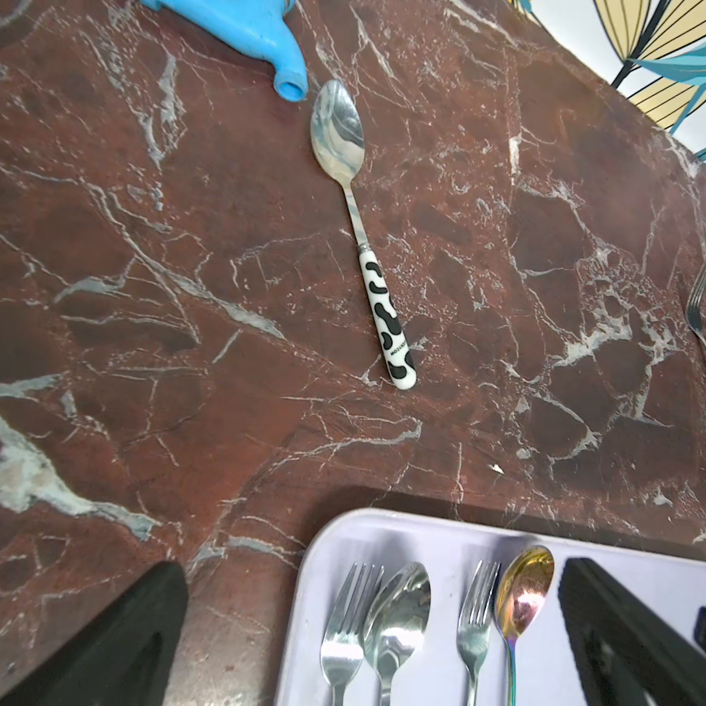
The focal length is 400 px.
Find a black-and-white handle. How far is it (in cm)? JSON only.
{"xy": [391, 332], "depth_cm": 23.5}
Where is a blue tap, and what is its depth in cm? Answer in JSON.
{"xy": [246, 23], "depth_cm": 22.4}
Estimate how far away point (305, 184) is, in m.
0.244
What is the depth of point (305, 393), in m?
0.219
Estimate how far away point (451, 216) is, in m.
0.292
